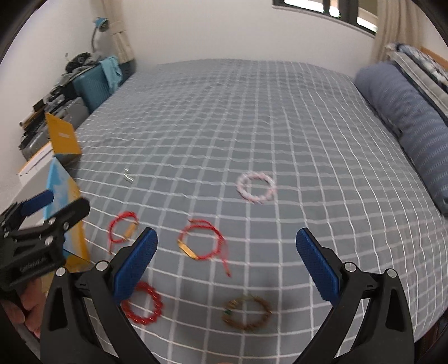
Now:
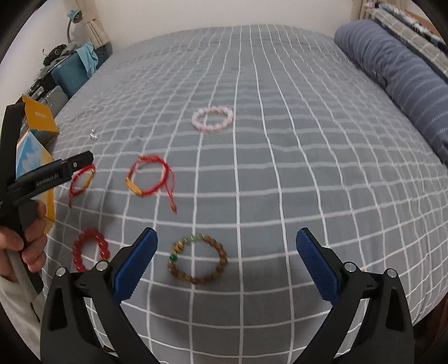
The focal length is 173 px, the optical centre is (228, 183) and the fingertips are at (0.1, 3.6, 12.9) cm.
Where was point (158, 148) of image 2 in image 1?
[207, 213]
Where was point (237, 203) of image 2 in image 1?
[279, 272]
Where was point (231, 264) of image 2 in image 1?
[274, 315]
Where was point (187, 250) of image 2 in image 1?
[240, 306]
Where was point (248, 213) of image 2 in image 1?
[288, 279]
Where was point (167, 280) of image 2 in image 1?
[223, 328]
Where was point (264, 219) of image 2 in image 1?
[300, 283]
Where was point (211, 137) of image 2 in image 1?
[256, 207]
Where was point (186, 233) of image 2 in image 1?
[238, 294]
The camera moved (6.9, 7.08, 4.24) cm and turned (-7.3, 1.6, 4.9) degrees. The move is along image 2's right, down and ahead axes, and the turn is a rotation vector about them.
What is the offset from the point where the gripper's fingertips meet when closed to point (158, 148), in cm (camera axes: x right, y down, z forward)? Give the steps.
In image 1: (207, 213)
Lens distortion: too large to triangulate
Depth by eye ≈ 25.3 cm
Right of the camera ≈ -11.0 cm
Down from the camera ≈ -5.4 cm
Offset = (right, down, depth) - fingertips = (-11.0, -5.4, 25.3) - (0.1, 3.6, 12.9) = (-11.1, -9.0, 12.4) cm
Between the fingers? no
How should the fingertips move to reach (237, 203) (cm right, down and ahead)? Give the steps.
In image 1: (279, 272)
Lens distortion: too large to triangulate
Depth by eye ≈ 19.5 cm
Right of the camera = (x - centre x) * depth / focal length = (237 - 228) * 19.5 / 173 = 1.0 cm
Down from the camera = (y - centre y) * depth / focal length = (203 - 183) * 19.5 / 173 = 2.3 cm
Offset = (right, down, depth) - fingertips = (1.0, 2.3, 19.5) - (0.1, 3.6, 12.9) = (0.9, -1.3, 6.6) cm
Between the fingers? no
